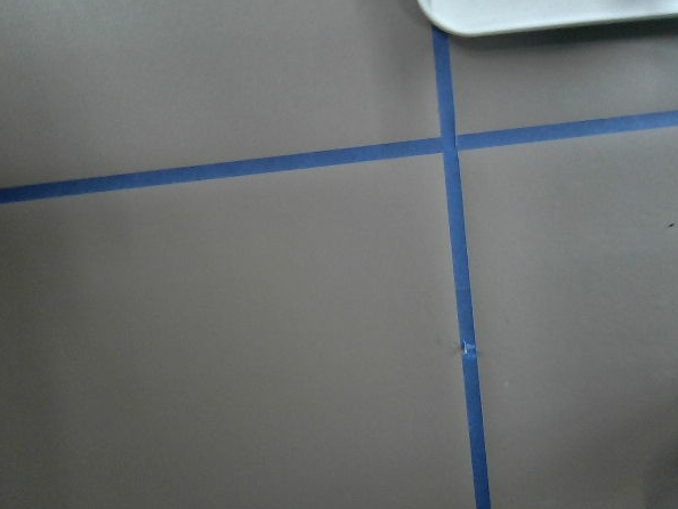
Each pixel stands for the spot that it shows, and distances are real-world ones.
what is distance between the spot at (280,45) and the spot at (223,304)
=> It comes to 17.0 cm.
i need the depth for the spot at (89,281)
=> I'd say 35.2 cm.
How far is the spot at (280,45) from where the picture was taken?
=> 33.4 cm, roughly.
